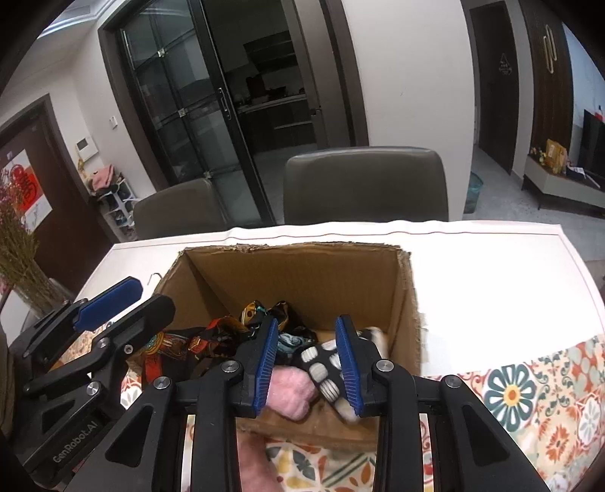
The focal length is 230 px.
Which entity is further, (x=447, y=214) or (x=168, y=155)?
(x=168, y=155)

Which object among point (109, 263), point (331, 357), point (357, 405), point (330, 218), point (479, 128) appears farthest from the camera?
point (479, 128)

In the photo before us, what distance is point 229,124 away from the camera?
3.827ft

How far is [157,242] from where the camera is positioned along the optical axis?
0.59 m

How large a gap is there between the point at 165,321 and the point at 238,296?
168mm

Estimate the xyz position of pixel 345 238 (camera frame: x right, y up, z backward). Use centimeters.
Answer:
(7.2, 4.0, -42.2)

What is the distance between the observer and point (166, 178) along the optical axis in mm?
1522

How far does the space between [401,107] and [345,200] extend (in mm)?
806

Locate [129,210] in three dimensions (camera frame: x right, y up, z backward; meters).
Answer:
(-1.456, 0.411, -1.486)

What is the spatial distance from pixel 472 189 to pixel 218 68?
5.824 ft

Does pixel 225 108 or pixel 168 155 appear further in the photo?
pixel 168 155

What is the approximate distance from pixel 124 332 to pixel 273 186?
2380 millimetres

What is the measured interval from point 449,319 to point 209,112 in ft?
5.05

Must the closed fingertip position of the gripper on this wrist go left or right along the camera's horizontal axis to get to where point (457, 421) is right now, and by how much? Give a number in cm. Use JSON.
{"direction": "right", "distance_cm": 4.5}

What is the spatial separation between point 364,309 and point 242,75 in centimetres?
371.4

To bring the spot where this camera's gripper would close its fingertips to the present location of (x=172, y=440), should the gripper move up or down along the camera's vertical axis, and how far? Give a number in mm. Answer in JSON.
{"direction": "down", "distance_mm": 19}

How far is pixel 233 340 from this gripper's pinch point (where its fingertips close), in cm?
8.7

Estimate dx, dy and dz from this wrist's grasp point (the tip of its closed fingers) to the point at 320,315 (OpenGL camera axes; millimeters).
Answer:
(16, -27, -137)

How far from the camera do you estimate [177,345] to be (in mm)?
153

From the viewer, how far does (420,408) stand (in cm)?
6.3

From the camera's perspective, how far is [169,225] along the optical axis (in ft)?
1.99

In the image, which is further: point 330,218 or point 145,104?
point 145,104

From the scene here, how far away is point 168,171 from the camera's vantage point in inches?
58.47

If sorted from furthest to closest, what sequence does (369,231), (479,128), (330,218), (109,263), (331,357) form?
(479,128) > (109,263) > (330,218) > (369,231) > (331,357)

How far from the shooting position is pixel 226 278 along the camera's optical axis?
0.26m

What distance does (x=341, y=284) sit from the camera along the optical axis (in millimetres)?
219

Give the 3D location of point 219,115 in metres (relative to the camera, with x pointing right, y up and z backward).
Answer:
(-0.525, 0.887, -1.150)
